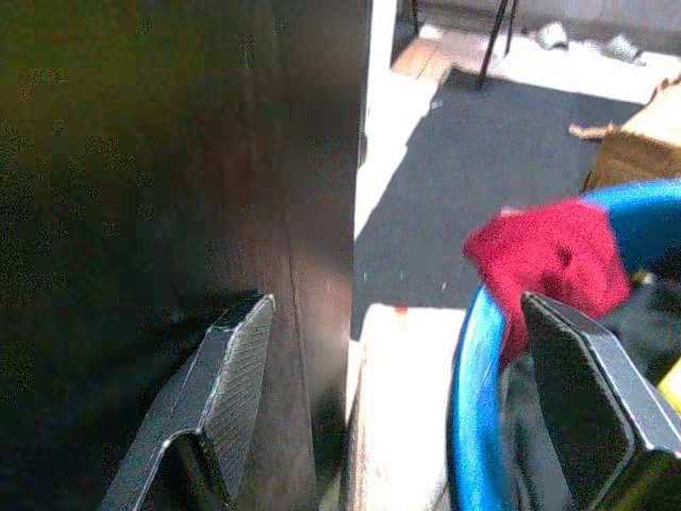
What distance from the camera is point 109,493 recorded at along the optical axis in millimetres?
61

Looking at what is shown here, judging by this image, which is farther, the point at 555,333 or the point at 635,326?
the point at 635,326

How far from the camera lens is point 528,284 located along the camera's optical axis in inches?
6.29

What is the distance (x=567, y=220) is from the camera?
0.593 feet

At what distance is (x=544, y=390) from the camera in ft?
0.317

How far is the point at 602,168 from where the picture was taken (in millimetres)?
986

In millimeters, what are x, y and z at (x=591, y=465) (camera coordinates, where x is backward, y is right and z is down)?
(-75, 43, 36)

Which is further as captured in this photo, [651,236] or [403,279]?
[403,279]

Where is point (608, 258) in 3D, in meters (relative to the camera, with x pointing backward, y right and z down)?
(-0.190, 0.116, 0.001)

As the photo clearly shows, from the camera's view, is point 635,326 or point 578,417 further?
point 635,326

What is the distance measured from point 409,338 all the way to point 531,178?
2.506ft

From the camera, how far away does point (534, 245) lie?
0.166m

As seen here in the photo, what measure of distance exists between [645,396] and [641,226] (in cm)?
17.0

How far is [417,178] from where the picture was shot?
1.089 metres

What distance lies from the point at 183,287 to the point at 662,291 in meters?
0.218

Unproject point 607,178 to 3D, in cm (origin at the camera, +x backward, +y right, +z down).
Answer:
(-99.2, 60.3, -17.9)

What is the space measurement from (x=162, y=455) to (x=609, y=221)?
20.9cm

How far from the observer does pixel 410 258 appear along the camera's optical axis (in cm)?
89.0

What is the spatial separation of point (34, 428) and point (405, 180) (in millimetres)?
1054

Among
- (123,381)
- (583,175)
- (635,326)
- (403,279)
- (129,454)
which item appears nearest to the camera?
(129,454)

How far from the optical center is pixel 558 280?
16.4 centimetres

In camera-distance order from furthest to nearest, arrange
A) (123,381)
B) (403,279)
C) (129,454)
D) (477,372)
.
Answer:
(403,279)
(477,372)
(123,381)
(129,454)
